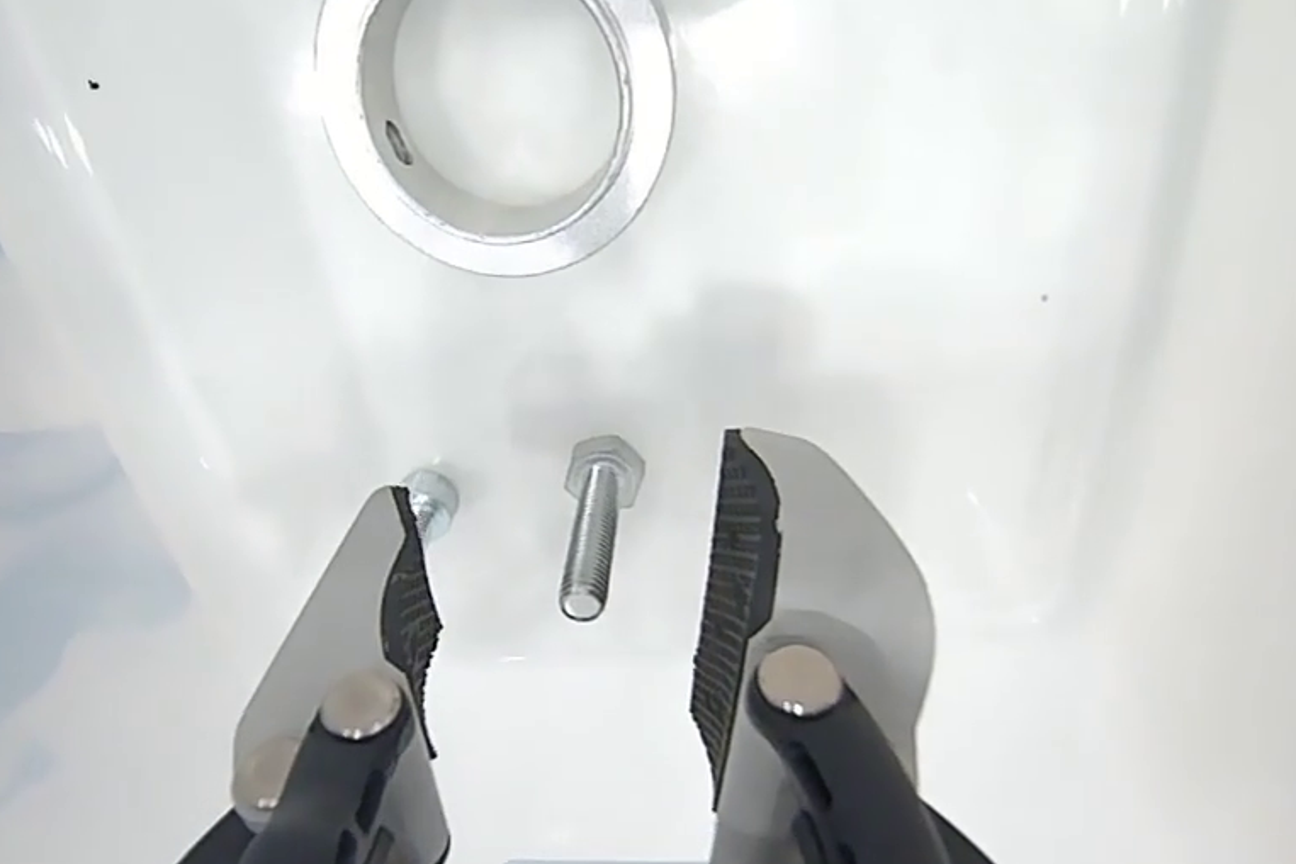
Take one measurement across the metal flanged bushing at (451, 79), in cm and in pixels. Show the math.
Actual size ~ 5.1 cm
Endpoints: (318, 79), (673, 79)
Apparent size = 673 - 318 = 355 px
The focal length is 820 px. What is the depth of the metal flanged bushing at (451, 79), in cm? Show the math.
Depth = focal length * actual size / apparent size = 820 * 5.1 / 355 = 11.8 cm
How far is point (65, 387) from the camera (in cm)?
15.5
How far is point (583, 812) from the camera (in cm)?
22.2
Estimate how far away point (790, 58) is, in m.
0.116
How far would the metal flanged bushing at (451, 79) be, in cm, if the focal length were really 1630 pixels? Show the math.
Depth = focal length * actual size / apparent size = 1630 * 5.1 / 355 = 23.4 cm
